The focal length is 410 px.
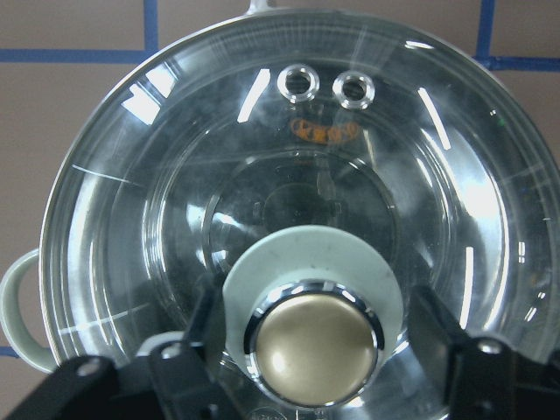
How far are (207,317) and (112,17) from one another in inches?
10.31

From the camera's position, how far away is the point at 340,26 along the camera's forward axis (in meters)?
0.171

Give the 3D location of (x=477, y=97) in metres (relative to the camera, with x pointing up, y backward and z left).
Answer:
(0.046, -0.170, -0.079)

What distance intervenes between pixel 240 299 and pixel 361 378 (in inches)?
1.97

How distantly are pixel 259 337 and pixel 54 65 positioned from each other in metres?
0.280

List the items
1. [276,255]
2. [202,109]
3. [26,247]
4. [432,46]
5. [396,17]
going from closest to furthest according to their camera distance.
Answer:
[276,255]
[432,46]
[202,109]
[396,17]
[26,247]

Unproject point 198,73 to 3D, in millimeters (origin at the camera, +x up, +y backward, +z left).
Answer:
(58, -177, 39)

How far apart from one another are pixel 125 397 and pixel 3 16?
1.052ft

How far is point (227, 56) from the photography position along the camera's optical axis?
0.176m

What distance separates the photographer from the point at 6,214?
12.62 inches

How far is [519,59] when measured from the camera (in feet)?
0.974

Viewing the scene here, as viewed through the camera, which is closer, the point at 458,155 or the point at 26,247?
the point at 458,155

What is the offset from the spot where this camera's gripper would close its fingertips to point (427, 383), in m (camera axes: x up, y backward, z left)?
(-0.051, -0.050, -0.060)

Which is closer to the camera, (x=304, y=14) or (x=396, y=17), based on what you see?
(x=304, y=14)

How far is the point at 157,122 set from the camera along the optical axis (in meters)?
0.182

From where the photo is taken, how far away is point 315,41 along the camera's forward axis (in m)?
0.175

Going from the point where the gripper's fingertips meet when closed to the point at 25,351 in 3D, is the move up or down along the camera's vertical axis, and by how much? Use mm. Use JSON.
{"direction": "down", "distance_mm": 34}

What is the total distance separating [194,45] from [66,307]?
131 millimetres

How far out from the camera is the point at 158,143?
18.8 cm

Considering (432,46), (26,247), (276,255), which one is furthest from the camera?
(26,247)

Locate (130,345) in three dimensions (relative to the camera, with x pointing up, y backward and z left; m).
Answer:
(-0.068, -0.202, 0.077)

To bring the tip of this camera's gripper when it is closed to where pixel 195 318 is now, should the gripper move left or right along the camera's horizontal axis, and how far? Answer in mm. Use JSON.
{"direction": "left", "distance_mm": 40}

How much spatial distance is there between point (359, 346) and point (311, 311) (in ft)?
0.061

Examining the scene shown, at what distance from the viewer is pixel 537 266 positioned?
0.184 m

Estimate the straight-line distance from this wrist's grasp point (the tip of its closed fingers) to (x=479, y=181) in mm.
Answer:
95

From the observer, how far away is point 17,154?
313 millimetres

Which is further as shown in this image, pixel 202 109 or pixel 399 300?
pixel 202 109
